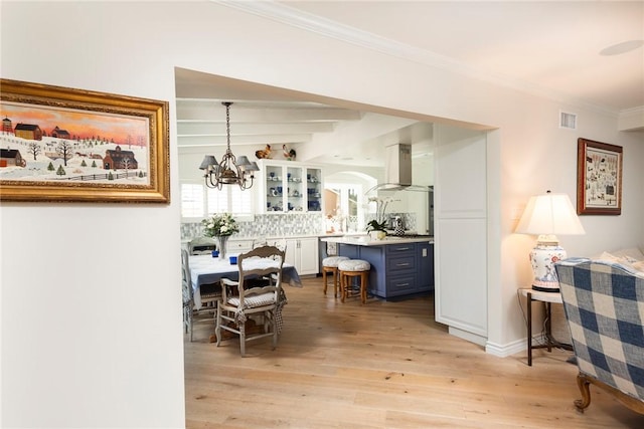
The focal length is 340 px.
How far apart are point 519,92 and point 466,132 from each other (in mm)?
570

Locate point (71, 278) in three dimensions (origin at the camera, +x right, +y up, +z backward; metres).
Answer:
(-1.09, -0.28, -1.46)

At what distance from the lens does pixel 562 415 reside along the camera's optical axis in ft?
7.02

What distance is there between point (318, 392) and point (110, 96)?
2262mm

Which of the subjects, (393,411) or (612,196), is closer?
(393,411)

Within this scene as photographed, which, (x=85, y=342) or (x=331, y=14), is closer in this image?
(x=85, y=342)

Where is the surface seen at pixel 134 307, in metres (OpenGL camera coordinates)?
(-0.89, -0.44, -1.59)

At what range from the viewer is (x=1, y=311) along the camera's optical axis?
134 cm

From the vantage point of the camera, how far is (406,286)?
16.8 ft

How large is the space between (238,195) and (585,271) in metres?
5.73

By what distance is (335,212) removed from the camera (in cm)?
809

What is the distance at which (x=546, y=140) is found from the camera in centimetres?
335

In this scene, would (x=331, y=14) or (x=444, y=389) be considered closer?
(x=331, y=14)

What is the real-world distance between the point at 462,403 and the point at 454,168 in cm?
213

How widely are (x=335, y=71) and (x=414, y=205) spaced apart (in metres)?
6.01

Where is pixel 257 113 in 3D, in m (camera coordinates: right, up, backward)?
(-0.85, 1.33, -4.40)

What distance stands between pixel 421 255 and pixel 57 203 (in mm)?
4797

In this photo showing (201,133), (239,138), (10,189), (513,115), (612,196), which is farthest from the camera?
(239,138)

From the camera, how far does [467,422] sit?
2.07 meters

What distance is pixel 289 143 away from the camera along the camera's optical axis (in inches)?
278

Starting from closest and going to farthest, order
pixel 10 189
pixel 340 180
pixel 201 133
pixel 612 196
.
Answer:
1. pixel 10 189
2. pixel 612 196
3. pixel 201 133
4. pixel 340 180

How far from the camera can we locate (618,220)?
13.3ft

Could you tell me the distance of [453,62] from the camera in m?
2.66
